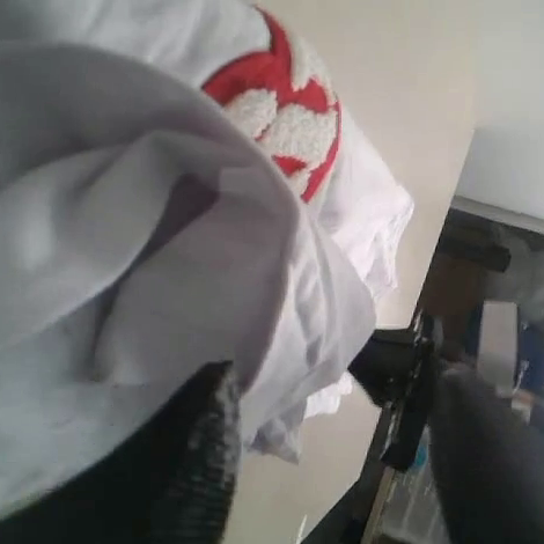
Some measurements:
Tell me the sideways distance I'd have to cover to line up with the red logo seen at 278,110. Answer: 19 millimeters left
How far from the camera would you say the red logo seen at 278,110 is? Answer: 174 millimeters
